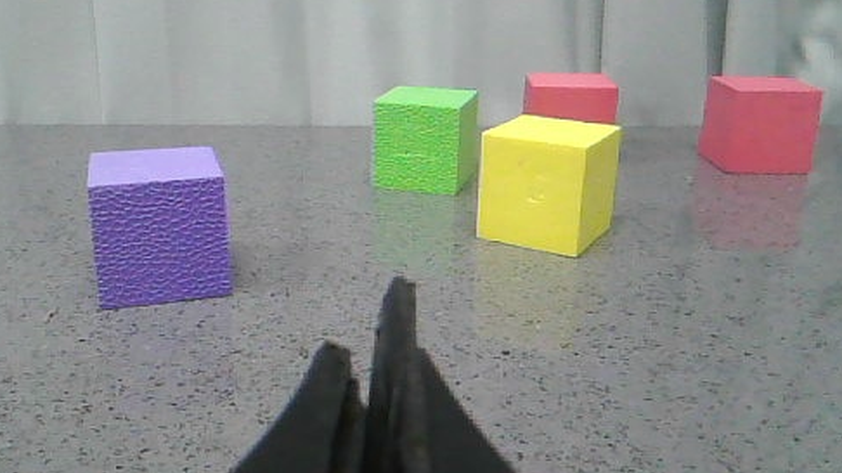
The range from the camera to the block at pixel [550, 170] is 449 mm.
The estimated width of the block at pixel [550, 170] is 77 mm.
